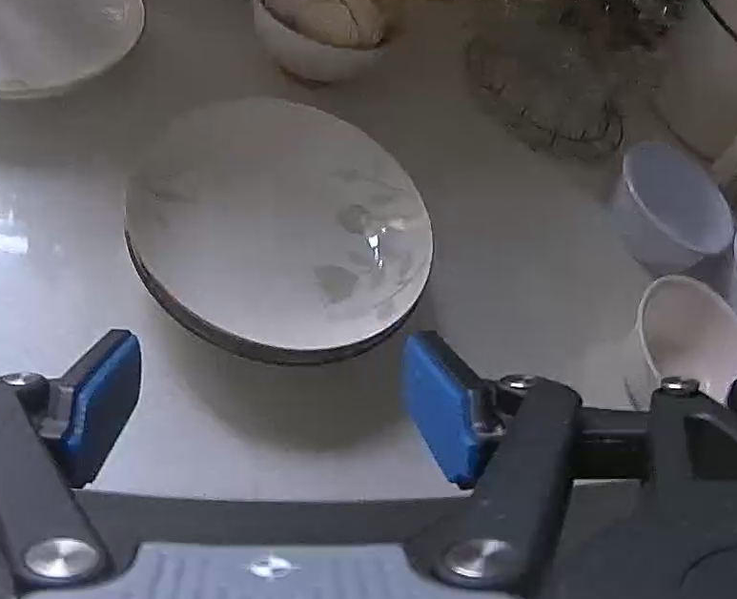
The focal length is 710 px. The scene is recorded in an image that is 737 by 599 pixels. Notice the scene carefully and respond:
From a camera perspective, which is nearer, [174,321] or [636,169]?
[174,321]

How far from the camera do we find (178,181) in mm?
439

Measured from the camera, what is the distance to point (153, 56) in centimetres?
50.7

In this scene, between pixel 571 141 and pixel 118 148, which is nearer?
pixel 118 148

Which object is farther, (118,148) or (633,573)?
(118,148)

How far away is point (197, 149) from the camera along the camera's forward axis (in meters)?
0.448

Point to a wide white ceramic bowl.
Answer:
(21, 23)

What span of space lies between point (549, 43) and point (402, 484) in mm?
364

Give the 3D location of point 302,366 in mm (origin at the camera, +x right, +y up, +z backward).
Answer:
(-38, -39, -416)

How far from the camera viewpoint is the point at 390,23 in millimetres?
512

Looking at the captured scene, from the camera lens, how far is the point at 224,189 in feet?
1.481

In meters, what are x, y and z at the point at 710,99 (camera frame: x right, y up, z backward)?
(0.352, 0.186, -0.647)

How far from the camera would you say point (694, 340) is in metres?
0.511

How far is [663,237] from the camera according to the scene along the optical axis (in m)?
0.533

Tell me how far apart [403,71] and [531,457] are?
55.5 cm

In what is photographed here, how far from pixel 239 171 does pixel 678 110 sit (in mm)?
479

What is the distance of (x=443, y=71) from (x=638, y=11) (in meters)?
0.188

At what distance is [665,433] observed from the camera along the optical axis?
0.307ft
